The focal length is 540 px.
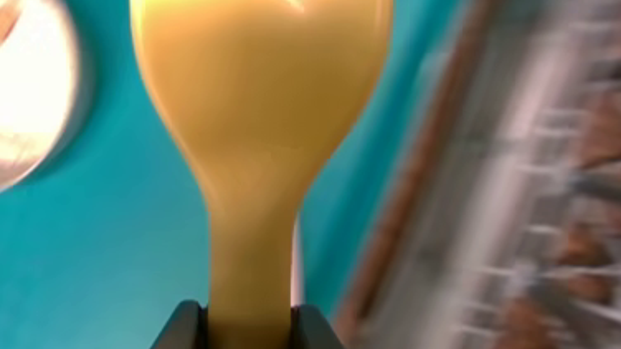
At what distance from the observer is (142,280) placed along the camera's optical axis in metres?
0.29

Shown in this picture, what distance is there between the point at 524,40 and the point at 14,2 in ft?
0.82

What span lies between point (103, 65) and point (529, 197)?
22.8 centimetres

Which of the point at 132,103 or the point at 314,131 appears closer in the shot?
the point at 314,131

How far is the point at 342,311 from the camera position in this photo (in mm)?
286

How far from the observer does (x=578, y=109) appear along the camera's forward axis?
0.27 meters

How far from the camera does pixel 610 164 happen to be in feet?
0.90

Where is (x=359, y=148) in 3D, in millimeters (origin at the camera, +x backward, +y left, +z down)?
(-280, -24, -14)

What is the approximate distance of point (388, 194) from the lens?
27.6 cm

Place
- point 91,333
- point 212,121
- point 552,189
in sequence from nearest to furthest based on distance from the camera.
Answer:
point 212,121 → point 552,189 → point 91,333

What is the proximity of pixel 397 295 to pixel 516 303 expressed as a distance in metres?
0.07

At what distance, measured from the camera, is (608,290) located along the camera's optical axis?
27.7 centimetres

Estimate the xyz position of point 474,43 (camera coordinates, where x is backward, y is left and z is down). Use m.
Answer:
(-0.263, -0.078, -0.063)

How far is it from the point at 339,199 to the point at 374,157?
0.03m

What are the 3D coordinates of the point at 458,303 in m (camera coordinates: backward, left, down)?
(-0.213, -0.055, 0.048)

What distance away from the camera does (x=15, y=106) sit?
276 millimetres

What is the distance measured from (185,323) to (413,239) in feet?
0.60

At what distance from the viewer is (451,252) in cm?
22.1

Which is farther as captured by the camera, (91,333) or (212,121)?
(91,333)

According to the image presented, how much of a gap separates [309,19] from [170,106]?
2.5 centimetres

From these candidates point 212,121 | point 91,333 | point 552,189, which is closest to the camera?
point 212,121

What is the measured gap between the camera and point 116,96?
0.919 feet
